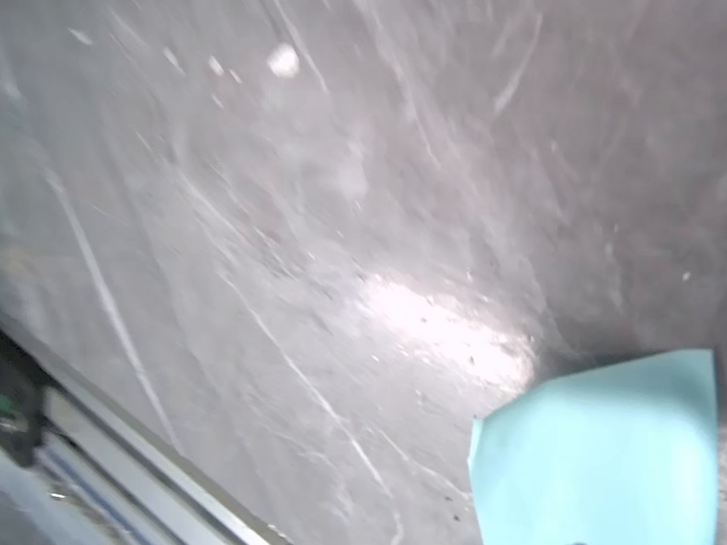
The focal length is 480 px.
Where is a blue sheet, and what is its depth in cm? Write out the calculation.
Position in the image: (594, 459)
Edges: (472, 489), (717, 487)
Apparent size = √((717 − 472)² + (489 − 487)²) = 245 px
True size ≈ 6.9 cm
Distance from the camera = focal length × true size / apparent size = 480 × 6.9 / 245 = 13.5 cm
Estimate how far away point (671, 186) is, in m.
0.125
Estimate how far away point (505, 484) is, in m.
0.151
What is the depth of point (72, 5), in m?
0.215
